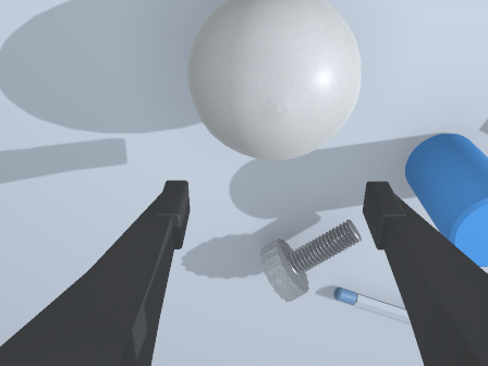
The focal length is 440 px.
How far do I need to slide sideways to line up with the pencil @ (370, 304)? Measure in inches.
2.3 in right
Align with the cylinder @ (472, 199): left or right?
right
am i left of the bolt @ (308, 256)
yes
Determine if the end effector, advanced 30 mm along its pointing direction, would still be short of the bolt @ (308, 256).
yes
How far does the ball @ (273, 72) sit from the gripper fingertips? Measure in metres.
0.044 m
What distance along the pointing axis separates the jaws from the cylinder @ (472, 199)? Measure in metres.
0.012 m
